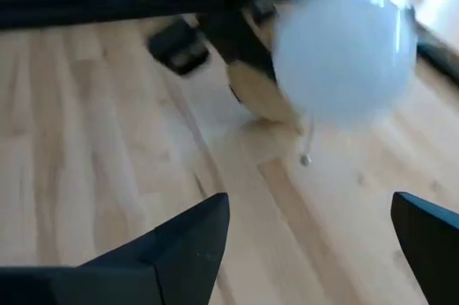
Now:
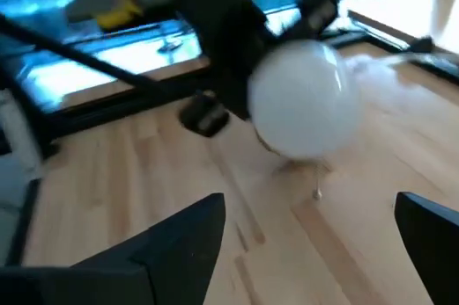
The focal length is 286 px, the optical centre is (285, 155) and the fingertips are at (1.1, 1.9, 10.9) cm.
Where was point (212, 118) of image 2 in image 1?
[189, 53]
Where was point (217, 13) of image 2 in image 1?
out of view
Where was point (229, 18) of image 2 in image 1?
out of view
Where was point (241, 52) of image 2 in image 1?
out of view
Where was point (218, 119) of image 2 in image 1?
[195, 55]
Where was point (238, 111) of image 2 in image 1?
[224, 49]
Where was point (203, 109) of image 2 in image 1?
[182, 40]
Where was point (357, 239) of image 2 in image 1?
[325, 208]
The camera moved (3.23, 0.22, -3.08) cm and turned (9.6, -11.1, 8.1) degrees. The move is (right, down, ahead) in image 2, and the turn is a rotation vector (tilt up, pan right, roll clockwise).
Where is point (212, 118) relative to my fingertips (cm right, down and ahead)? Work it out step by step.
Same point in image 1: (189, 53)
Lens distortion: small
With the camera's turn undone = (189, 53) rotated by (-9.6, 11.1, -8.1) degrees = (241, 117)
Shift in x = 241 − 212 = 29 px
Pixels from centre = 241 − 285 = -44 px
Depth = (focal length × move right − pixels from centre × move ahead) ÷ shift = (286 × 3.23 − (-44) × (-3.08)) ÷ 29 = (923.78 − 135.52) ÷ 29 = 788.26 ÷ 29 = 27.2 cm
Right of the camera = (x − centre x) × depth ÷ focal length = (212 − 285) × 27.2 ÷ 286 = -6.9 cm
Down from the camera = (y − centre y) × depth ÷ focal length = (118 − 155) × 27.2 ÷ 286 = -3.5 cm
Offset = (right, down, depth) − fingertips = (-6.9, -3.5, 27.2) − (1.1, 1.9, 10.9) = (-8.0, -5.4, 16.3) cm
Between the fingers? no
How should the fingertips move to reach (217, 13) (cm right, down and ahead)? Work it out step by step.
Same point in image 1: out of view, so can't triangulate
Depth ≈ 20.6 cm
Right of the camera = (x − centre x) × depth ÷ focal length = (217 − 285) × 20.6 ÷ 286 = -4.9 cm
Down from the camera = (y − centre y) × depth ÷ focal length = (13 − 155) × 20.6 ÷ 286 = -10.2 cm
Offset = (right, down, depth) − fingertips = (-4.9, -10.2, 20.6) − (1.1, 1.9, 10.9) = (-6.0, -12.1, 9.7) cm
Between the fingers? no
